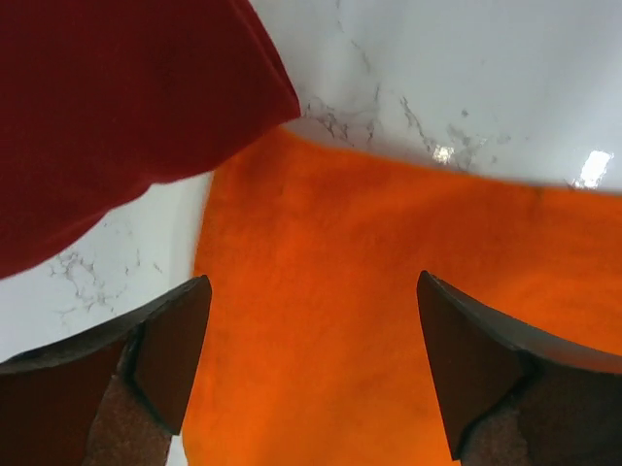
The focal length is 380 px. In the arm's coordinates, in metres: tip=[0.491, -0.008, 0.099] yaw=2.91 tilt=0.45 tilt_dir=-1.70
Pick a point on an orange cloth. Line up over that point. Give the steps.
Orange cloth: pixel (321, 237)
Spot straight below the gripper: (319, 212)
Offset right in the image ≈ 0.001 m
Offset up in the image ≈ -0.016 m
Image right, in the arm's axes = (cos(yaw), sin(yaw)) = (cos(2.91), sin(2.91)) = (-0.973, 0.230)
Image up, in the arm's axes = (-sin(yaw), cos(yaw)) = (-0.230, -0.973)
Move = offset right × image right + offset up × image up = 0.001 × (-0.973, 0.230) + (-0.016) × (-0.230, -0.973) = (0.003, 0.016) m
Goal = tip + move = (0.491, -0.008) + (0.003, 0.016) = (0.494, 0.008) m
Distance to move = √(0.003² + 0.016²) = 0.016 m
Lined up before moving (within 0.02 m)? 0.016 < 0.02, so yes
